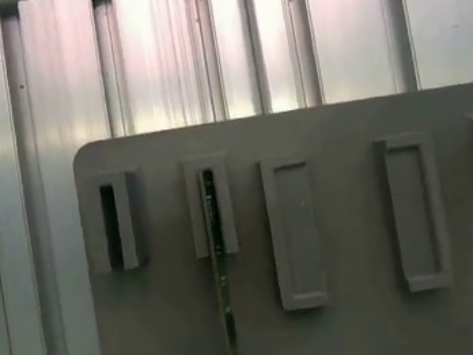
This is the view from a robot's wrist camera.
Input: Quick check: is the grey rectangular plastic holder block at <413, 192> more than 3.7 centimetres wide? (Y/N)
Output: N
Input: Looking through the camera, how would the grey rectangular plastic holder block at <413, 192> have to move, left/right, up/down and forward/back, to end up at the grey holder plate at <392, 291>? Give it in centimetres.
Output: Left 0.5 centimetres, down 3.9 centimetres, forward 0.7 centimetres
